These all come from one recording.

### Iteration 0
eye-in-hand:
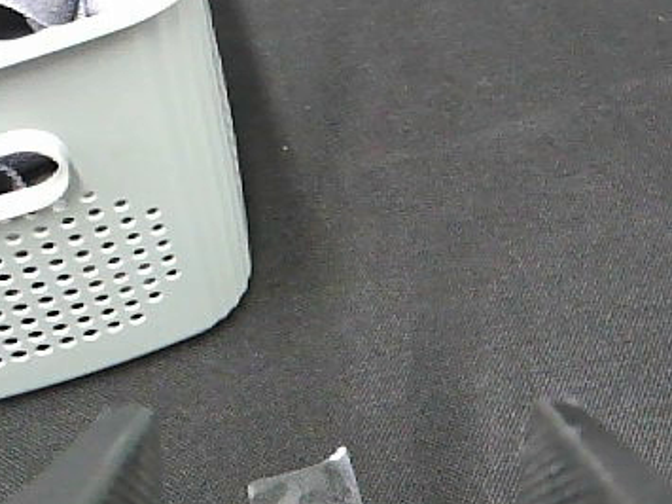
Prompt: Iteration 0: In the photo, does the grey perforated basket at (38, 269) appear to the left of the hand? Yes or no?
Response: yes


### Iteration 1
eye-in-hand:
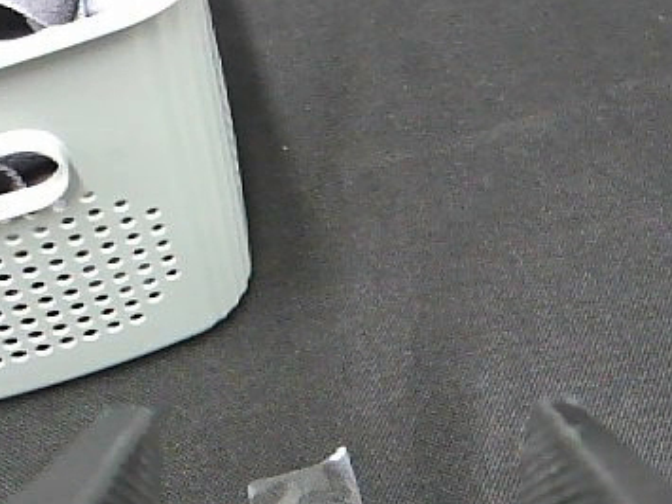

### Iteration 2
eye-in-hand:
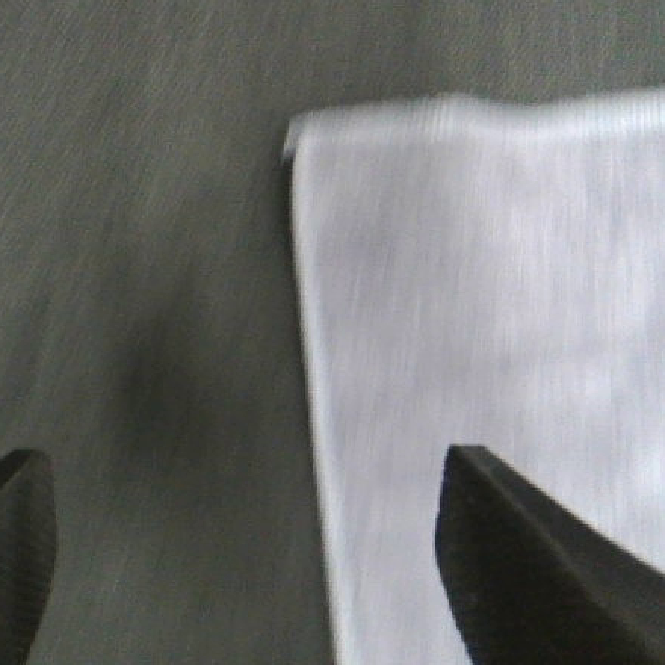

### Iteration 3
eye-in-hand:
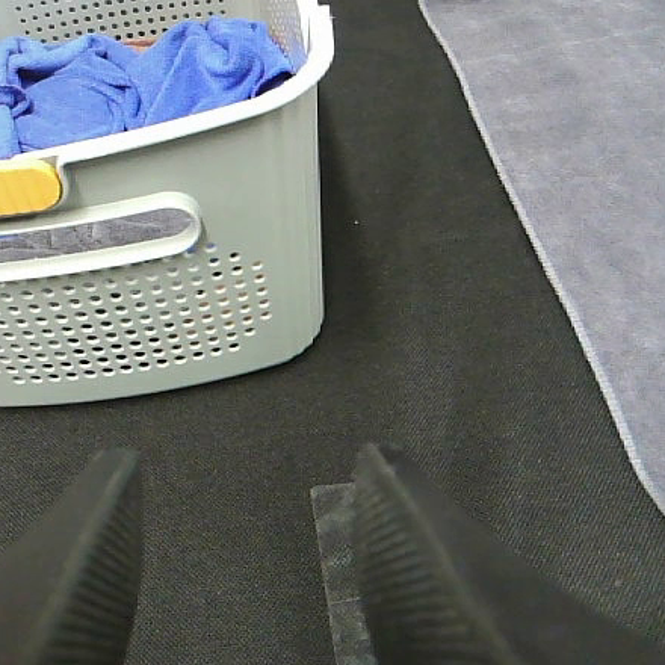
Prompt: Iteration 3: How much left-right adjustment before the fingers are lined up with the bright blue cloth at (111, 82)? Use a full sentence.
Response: The left/right gap between the gripper fingers and the bright blue cloth at (111, 82) measures 8.6 cm left.

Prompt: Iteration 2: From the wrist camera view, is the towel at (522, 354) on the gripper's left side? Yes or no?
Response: no

